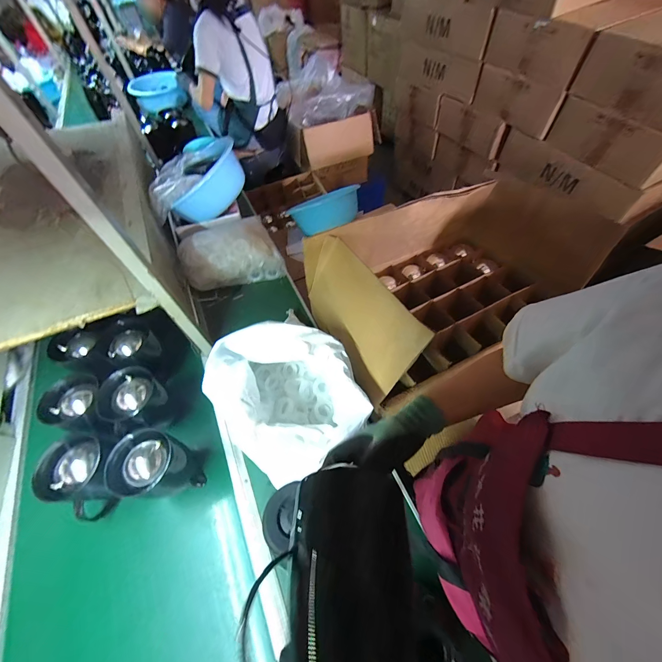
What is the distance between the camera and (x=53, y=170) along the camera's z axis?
1.383ft

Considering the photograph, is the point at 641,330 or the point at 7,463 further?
the point at 7,463

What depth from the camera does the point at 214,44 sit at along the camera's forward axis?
1349mm

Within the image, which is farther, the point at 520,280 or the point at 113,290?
the point at 520,280

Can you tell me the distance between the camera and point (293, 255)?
1337 mm

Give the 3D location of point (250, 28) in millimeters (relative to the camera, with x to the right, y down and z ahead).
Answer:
(-397, -1494, 1424)

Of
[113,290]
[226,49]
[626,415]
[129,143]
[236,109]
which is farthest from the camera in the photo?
[236,109]

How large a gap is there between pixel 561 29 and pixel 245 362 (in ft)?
5.883

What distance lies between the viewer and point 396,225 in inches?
34.15

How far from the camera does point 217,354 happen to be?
717mm

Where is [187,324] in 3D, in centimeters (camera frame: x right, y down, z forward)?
(-37.6, -1.8, 75.8)

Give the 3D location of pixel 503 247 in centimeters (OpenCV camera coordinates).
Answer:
(57.5, -27.8, 96.1)

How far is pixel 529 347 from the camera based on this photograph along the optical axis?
354 mm

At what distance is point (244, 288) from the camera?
106.9 cm

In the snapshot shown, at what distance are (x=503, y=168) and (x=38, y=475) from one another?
219.0cm

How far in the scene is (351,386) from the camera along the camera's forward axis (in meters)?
0.652

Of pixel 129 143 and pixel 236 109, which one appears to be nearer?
pixel 129 143

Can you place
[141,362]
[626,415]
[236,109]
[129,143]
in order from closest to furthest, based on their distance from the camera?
[626,415] → [141,362] → [129,143] → [236,109]

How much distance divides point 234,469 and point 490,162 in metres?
1.971

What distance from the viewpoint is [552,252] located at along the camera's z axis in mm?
890

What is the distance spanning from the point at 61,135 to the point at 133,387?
1.092 m

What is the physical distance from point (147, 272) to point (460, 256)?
96.8cm

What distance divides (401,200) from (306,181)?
106.2cm
